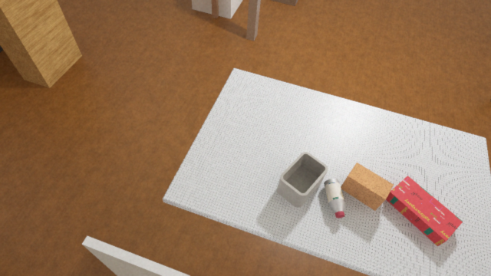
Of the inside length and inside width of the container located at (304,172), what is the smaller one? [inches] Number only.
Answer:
3.6
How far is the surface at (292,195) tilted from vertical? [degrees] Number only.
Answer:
0
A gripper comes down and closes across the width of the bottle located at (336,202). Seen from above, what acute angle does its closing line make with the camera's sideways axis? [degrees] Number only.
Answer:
9
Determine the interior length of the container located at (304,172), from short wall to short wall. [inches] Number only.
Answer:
5.4
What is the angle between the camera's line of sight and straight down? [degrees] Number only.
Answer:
36
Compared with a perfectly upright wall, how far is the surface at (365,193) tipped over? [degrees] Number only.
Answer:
0
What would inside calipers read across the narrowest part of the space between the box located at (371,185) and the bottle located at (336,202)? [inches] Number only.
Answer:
0.4
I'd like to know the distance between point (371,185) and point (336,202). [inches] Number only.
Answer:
5.1
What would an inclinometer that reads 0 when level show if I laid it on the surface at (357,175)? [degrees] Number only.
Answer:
1
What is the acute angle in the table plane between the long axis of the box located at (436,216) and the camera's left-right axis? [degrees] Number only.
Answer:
51
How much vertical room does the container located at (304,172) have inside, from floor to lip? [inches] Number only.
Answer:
3.4
